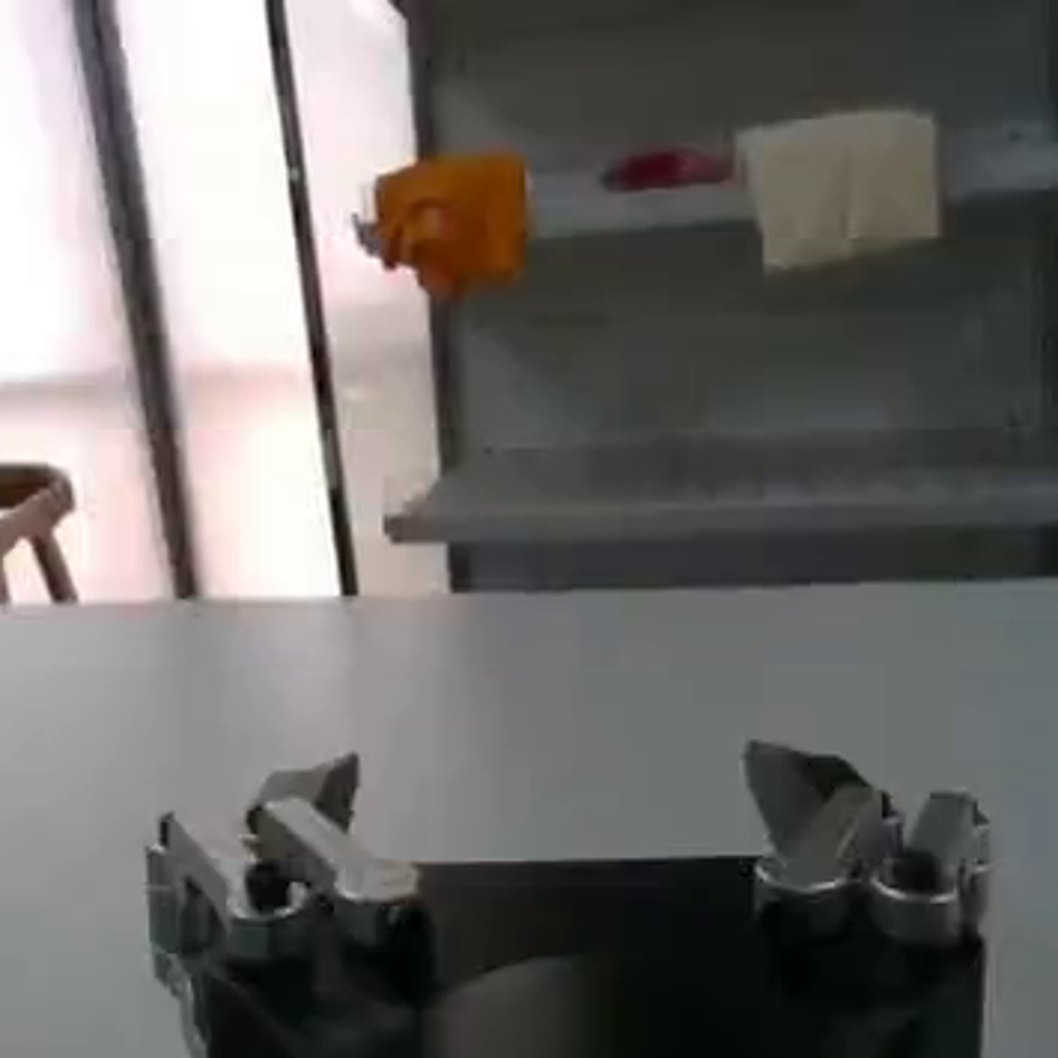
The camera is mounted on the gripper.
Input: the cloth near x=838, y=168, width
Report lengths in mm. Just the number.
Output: 194
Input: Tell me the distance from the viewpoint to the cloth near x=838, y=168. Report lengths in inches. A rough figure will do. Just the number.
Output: 42
